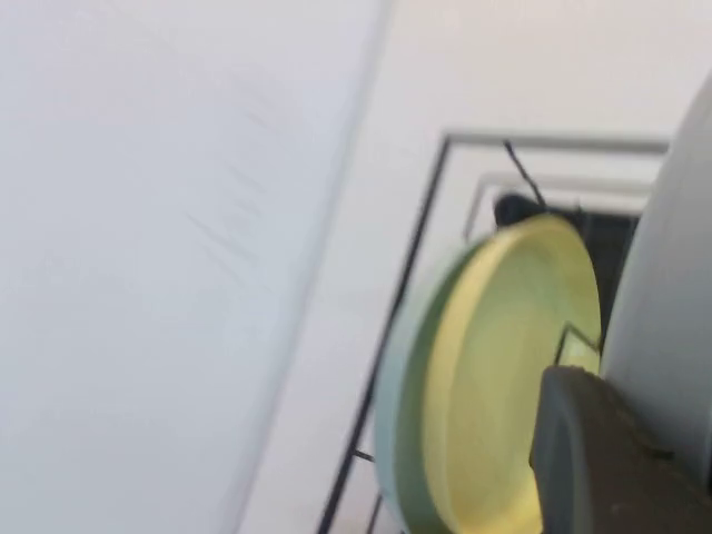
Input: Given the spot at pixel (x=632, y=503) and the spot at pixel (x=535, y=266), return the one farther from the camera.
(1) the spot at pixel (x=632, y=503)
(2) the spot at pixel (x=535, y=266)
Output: 2
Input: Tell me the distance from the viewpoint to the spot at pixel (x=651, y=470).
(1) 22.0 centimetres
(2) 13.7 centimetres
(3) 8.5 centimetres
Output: 3
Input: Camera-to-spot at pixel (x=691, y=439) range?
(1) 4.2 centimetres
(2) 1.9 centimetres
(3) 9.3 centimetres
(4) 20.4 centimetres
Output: 3
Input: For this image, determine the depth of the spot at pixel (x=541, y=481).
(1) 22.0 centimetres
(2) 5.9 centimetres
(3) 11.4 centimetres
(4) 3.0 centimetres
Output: 3
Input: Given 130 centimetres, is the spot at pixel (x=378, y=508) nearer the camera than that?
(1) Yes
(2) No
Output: 1
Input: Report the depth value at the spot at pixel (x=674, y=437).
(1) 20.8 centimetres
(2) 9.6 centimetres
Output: 2
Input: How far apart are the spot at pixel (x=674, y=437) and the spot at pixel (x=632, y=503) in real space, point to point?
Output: 2.3 centimetres
